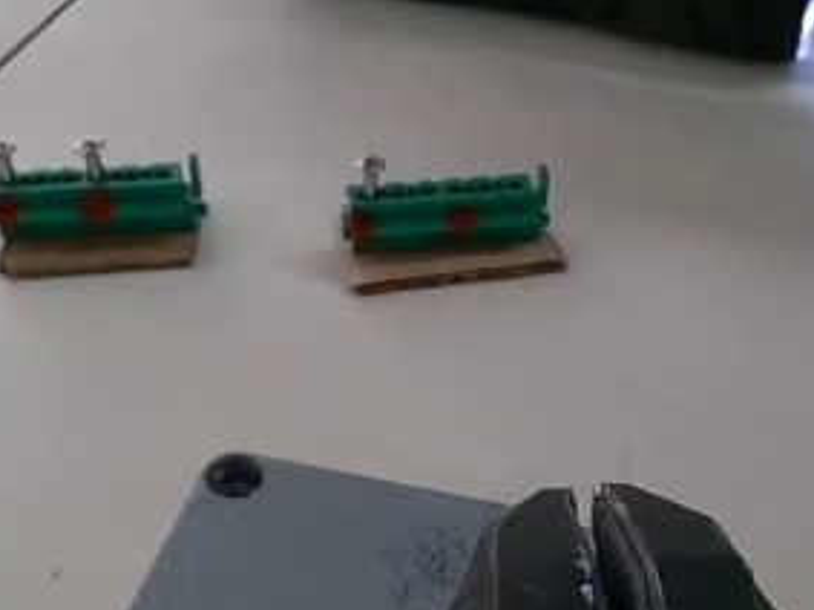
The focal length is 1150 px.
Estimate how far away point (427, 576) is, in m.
0.142
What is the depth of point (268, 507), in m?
0.149
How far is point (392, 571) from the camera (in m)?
0.142
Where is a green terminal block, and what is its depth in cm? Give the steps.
Pixel: (487, 211)
Endpoints: (346, 205), (545, 205)
Size in pixels = 545 - 346 = 199 px
Real size ≈ 4.6 cm
Distance from the camera = focal length · real size / size in pixels = 1150 · 4.6 / 199 = 26.6 cm
